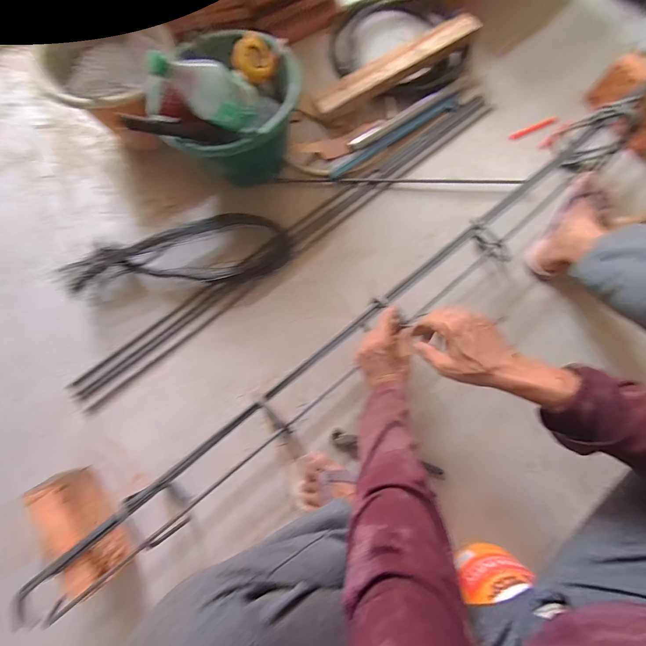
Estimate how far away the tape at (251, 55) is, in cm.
61.2
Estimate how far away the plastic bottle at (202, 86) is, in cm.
53.0
